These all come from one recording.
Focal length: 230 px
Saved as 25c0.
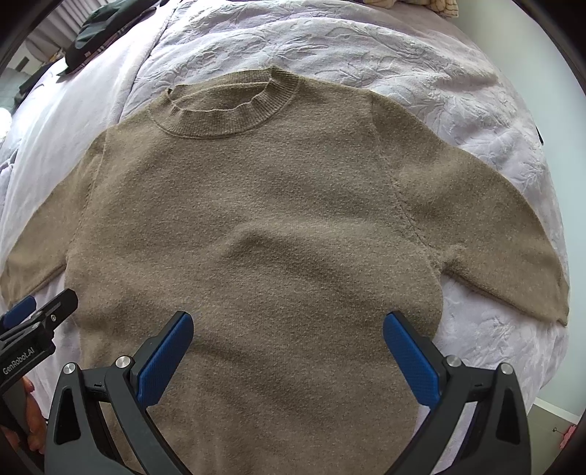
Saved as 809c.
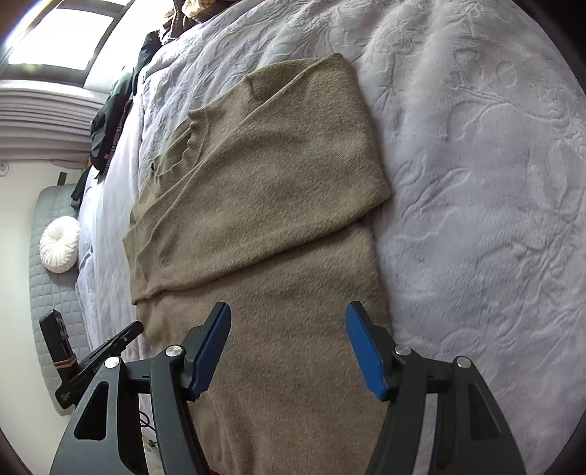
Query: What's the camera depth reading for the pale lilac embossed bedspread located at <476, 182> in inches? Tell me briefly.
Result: Depth: 3.8 inches.
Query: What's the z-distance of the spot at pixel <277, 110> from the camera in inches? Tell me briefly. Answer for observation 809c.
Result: Somewhere near 7.0 inches.
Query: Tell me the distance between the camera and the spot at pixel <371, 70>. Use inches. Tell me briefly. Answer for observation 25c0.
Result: 7.5 inches or so.
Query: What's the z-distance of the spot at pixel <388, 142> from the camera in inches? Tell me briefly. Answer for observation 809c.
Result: It's roughly 5.4 inches from the lens.
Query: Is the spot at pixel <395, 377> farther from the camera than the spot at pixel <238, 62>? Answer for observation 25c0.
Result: no
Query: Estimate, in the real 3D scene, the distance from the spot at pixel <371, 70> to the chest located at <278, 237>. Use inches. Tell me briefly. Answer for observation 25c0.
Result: They're about 9.0 inches apart.
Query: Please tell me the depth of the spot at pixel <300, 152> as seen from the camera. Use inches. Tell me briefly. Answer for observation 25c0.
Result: The spot at pixel <300, 152> sits about 7.5 inches away.
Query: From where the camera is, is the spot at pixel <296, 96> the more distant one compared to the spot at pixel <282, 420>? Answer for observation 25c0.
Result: yes
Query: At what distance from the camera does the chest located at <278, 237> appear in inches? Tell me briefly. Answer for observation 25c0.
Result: Estimated at 7.2 inches.
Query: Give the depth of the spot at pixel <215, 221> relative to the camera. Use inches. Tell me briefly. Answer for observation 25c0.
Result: Depth: 7.4 inches.
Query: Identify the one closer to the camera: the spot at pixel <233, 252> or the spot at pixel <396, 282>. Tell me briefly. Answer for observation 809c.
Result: The spot at pixel <396, 282>.
